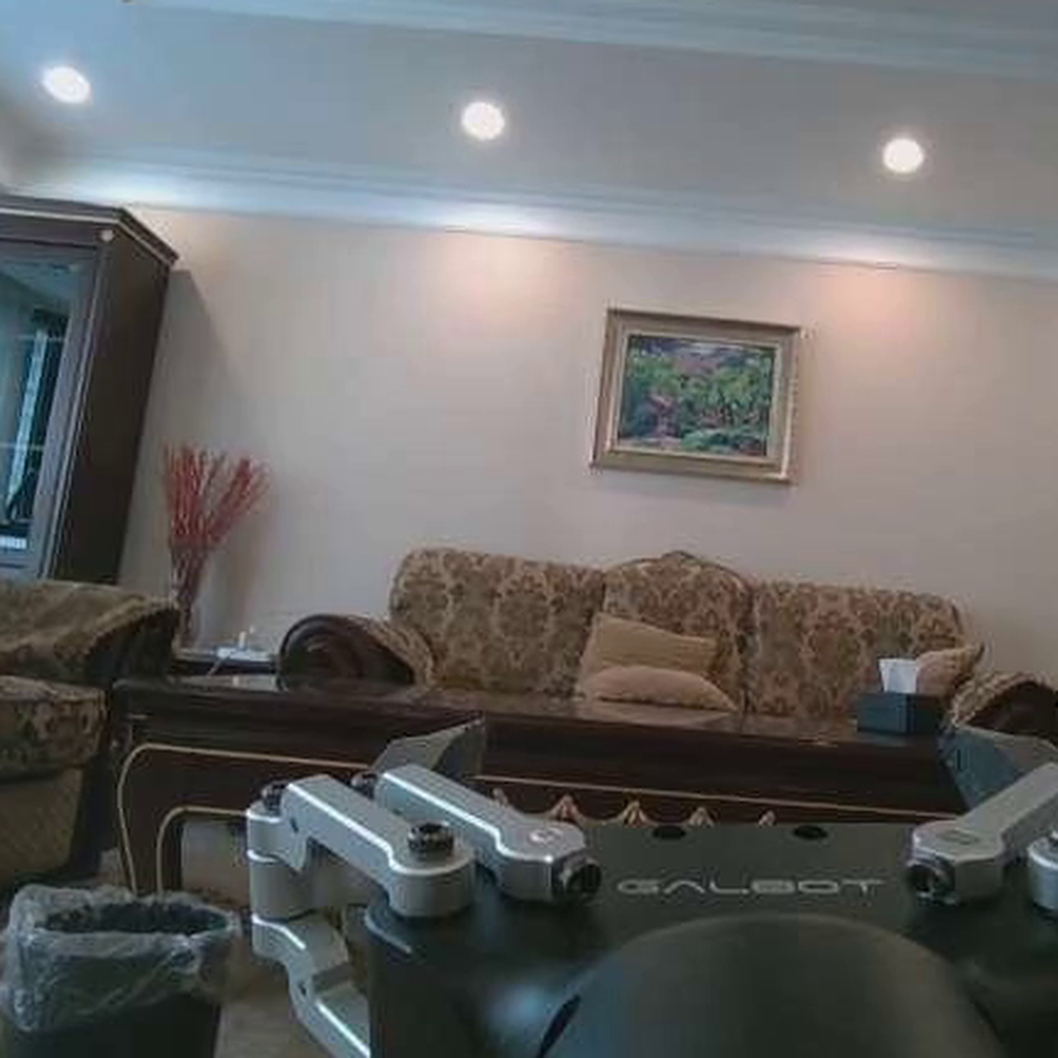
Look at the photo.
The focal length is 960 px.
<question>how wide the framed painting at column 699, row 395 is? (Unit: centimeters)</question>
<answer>Something like 76.7 cm.</answer>
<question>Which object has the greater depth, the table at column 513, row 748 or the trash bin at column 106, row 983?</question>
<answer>The table is more distant.</answer>
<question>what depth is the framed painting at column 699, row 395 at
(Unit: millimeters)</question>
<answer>I'd say 3861 mm.</answer>
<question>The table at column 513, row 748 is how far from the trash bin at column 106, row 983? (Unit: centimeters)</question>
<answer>~66.3 cm</answer>
